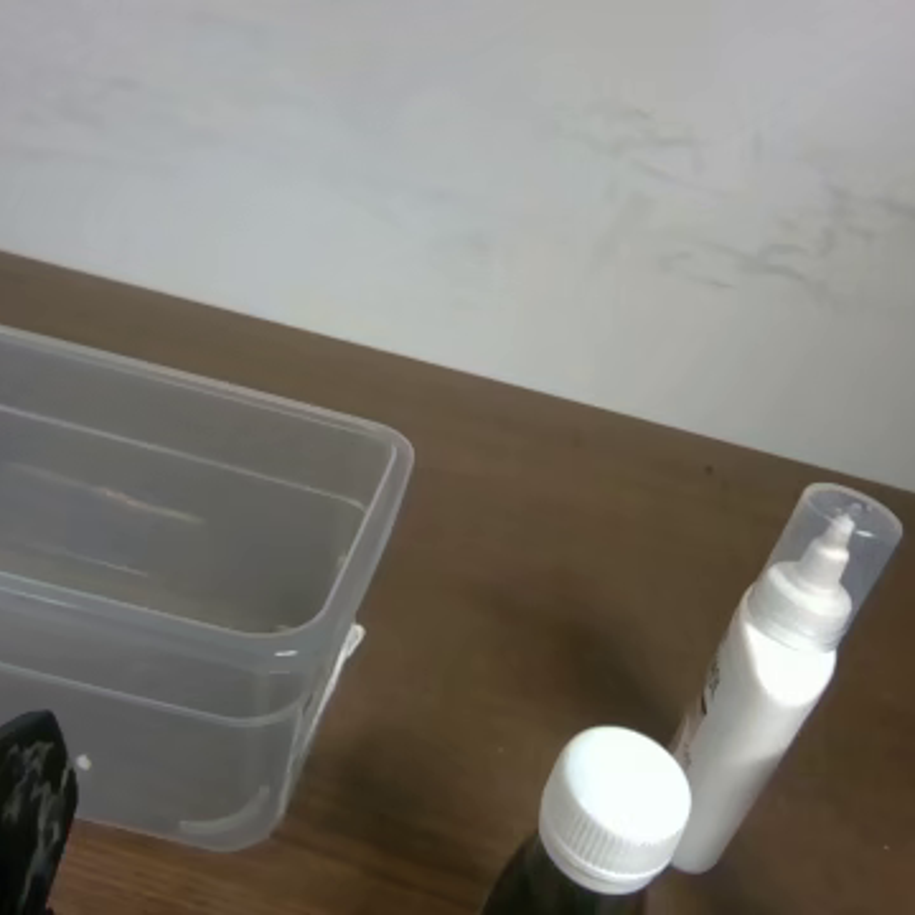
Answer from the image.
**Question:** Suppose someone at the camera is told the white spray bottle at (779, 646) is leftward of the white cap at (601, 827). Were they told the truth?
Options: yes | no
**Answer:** no

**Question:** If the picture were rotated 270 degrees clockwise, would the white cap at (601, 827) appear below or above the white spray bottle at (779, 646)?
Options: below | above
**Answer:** below

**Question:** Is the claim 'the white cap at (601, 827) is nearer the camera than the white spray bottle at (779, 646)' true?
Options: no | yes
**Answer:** yes

